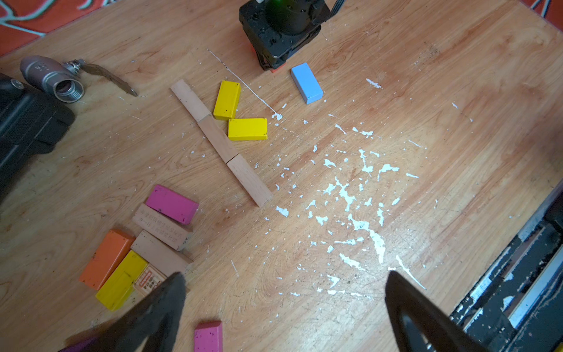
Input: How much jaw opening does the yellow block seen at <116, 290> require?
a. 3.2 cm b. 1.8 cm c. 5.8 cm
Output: a
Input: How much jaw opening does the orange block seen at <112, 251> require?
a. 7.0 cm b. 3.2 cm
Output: b
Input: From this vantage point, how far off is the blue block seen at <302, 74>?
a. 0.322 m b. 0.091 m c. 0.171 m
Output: a
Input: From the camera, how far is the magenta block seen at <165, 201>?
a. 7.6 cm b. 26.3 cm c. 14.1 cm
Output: b
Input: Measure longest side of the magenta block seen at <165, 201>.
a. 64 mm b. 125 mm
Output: a
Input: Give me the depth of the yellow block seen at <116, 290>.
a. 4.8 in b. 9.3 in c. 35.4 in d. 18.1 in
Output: b
